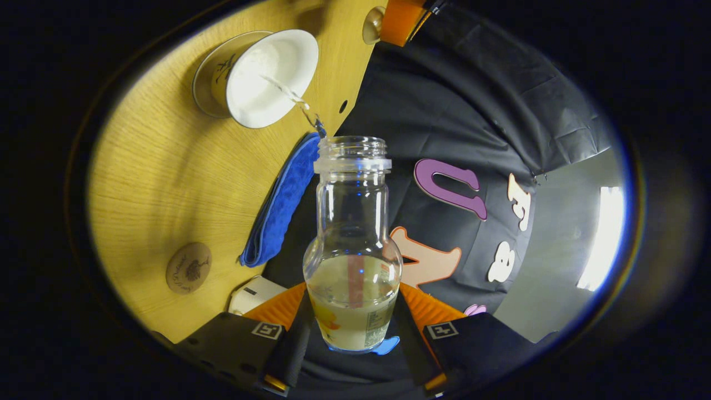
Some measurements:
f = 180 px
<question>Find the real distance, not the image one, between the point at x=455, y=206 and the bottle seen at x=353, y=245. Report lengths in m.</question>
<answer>0.69 metres</answer>
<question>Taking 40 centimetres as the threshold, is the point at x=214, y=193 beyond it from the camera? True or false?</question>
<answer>false</answer>
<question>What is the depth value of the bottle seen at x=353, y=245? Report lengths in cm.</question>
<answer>9 centimetres</answer>
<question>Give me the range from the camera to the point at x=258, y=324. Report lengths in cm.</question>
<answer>6 centimetres</answer>
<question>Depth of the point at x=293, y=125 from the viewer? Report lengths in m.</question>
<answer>0.30 metres</answer>
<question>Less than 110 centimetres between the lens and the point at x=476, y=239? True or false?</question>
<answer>true</answer>
